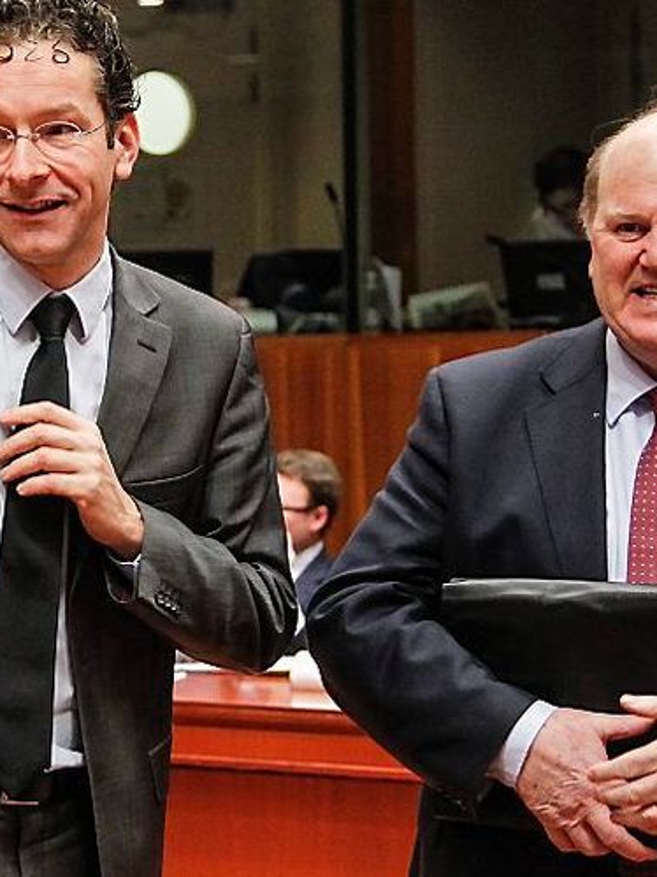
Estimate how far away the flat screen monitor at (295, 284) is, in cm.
829.7
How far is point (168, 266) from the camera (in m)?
8.02
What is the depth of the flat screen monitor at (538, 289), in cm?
784.8
